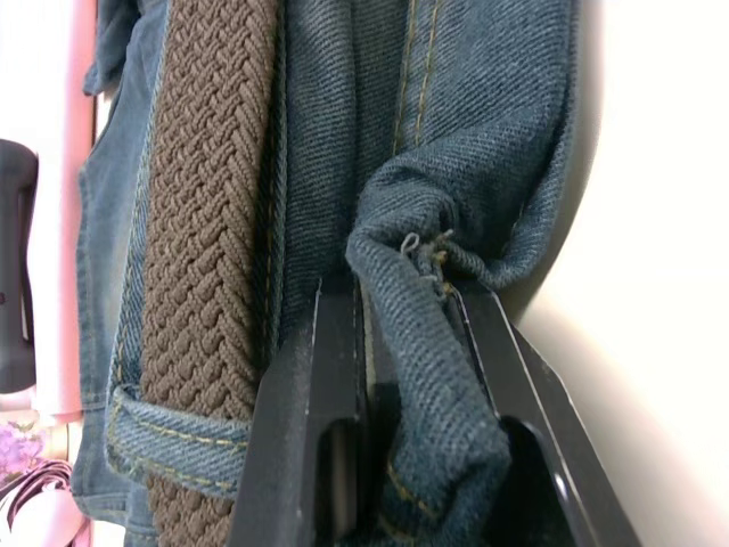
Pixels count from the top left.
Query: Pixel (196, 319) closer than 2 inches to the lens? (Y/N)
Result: N
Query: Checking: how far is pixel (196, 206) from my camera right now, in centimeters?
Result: Approximately 8.2 centimeters.
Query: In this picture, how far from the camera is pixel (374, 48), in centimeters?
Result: Estimated at 9.5 centimeters.
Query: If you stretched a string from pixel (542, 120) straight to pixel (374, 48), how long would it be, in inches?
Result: roughly 1.6 inches
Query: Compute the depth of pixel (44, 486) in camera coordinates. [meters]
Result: 0.325 meters.
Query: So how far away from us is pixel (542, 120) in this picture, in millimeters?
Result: Somewhere near 76 millimeters.
